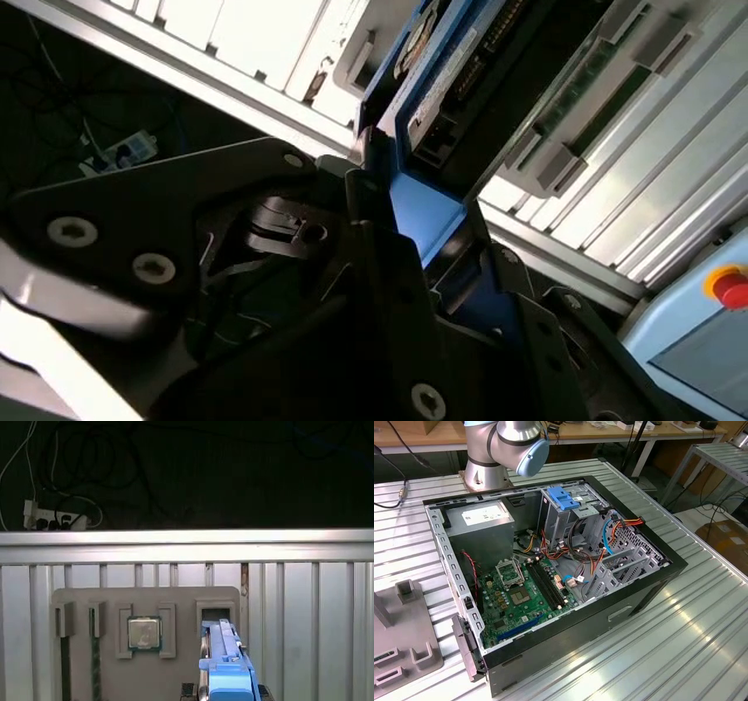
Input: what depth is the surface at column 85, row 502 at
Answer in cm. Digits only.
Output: 123.1
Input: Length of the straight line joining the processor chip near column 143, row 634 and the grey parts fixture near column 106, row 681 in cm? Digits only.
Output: 7.2
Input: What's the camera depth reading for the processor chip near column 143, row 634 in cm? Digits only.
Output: 35.0
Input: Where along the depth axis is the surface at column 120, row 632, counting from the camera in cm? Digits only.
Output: 35.6
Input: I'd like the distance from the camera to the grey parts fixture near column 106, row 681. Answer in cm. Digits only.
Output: 36.4
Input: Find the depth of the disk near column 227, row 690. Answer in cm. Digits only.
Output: 12.5
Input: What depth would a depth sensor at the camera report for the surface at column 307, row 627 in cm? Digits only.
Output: 36.2
